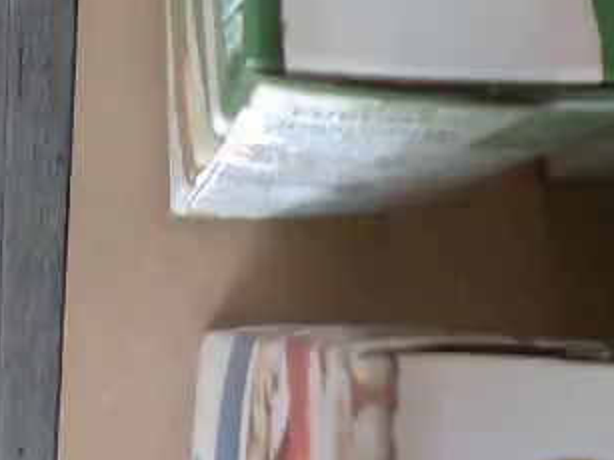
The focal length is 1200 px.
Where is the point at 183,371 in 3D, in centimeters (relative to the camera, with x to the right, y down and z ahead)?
(-3.5, 4.0, 34.4)

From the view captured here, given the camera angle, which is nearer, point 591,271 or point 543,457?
point 543,457

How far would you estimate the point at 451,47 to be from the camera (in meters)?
0.150

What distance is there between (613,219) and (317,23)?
0.232 meters

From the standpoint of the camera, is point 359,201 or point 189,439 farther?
point 189,439

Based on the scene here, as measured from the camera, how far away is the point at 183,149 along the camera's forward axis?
0.264 metres

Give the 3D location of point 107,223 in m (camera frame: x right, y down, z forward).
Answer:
(-0.057, -0.002, 0.344)

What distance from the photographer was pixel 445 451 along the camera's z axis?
0.474 ft

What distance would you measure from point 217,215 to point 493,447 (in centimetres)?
20.2

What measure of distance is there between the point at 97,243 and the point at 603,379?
0.217m

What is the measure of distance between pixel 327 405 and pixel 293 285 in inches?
7.24

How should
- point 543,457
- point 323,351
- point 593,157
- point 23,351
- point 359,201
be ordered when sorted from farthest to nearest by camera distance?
1. point 23,351
2. point 593,157
3. point 359,201
4. point 323,351
5. point 543,457

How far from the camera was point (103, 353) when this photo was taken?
34.2 centimetres

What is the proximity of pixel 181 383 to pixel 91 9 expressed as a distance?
11.1 cm

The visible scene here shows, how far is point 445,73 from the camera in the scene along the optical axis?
15.0 centimetres

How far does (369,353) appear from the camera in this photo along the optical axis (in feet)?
0.483

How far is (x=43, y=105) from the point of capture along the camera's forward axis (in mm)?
423

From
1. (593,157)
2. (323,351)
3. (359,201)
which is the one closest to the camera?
(323,351)

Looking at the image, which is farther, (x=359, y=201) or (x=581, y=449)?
(x=359, y=201)

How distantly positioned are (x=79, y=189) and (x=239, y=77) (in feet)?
0.651

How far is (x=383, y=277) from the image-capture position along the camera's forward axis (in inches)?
13.83

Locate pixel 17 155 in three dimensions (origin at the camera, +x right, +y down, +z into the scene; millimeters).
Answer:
(-101, -26, 420)

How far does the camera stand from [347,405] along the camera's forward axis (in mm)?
151
